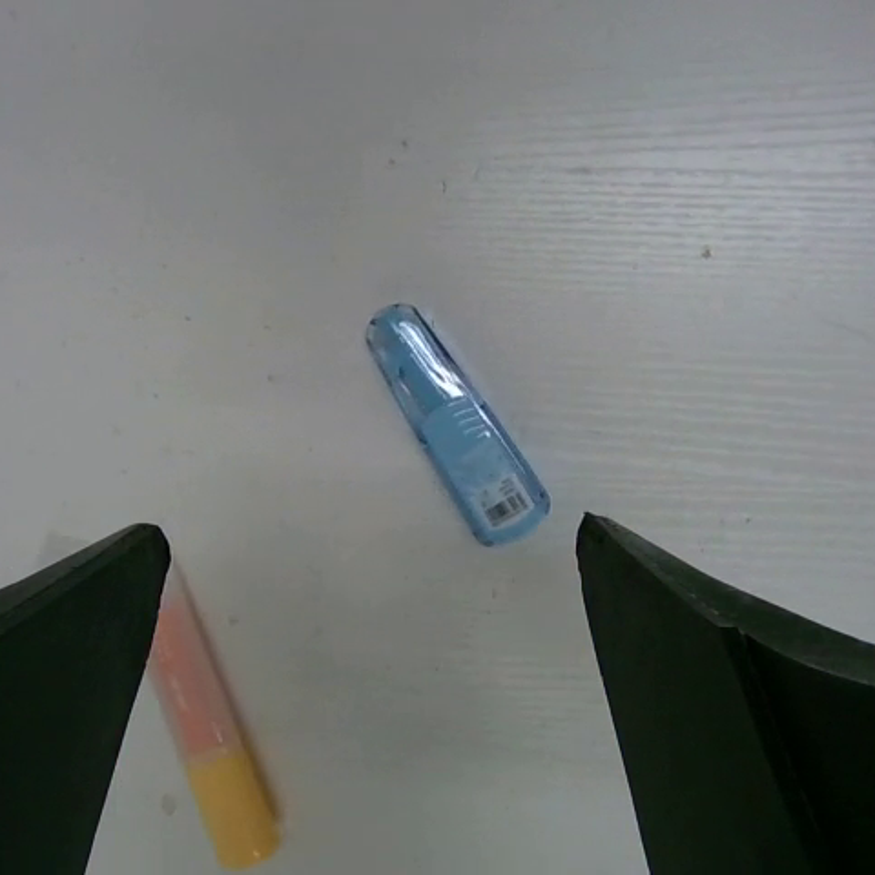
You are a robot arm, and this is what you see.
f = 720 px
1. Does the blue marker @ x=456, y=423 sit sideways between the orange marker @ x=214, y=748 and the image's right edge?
yes
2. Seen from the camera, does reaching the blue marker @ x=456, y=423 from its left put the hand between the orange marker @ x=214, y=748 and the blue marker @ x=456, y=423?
yes
